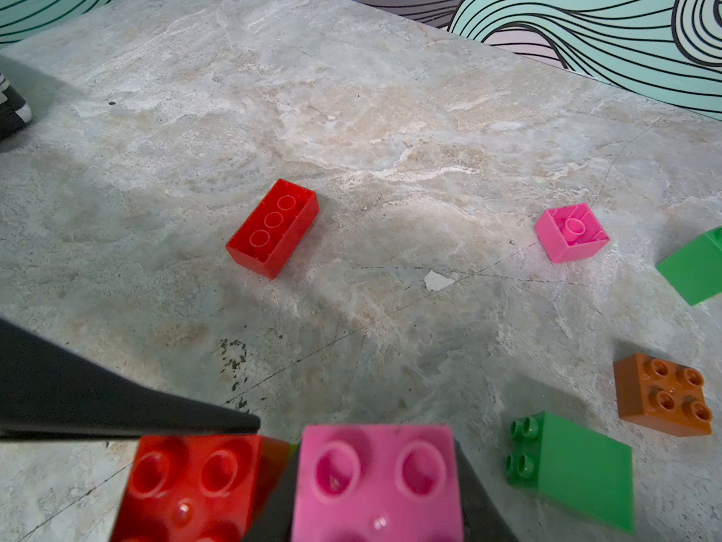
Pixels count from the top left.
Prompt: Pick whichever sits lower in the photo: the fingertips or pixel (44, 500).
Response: pixel (44, 500)

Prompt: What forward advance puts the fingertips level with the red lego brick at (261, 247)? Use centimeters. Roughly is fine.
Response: around 12cm

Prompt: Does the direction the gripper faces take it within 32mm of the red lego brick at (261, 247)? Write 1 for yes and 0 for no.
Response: 0

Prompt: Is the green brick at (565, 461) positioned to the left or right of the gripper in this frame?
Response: right

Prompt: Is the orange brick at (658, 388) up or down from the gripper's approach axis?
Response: down

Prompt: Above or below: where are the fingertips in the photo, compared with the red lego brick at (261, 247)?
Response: below

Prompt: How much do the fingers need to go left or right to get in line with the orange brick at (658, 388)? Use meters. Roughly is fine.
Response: right by 0.16m

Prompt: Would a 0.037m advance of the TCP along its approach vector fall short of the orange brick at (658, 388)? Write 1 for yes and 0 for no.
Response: 1

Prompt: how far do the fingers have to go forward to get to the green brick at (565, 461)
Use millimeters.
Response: around 24mm

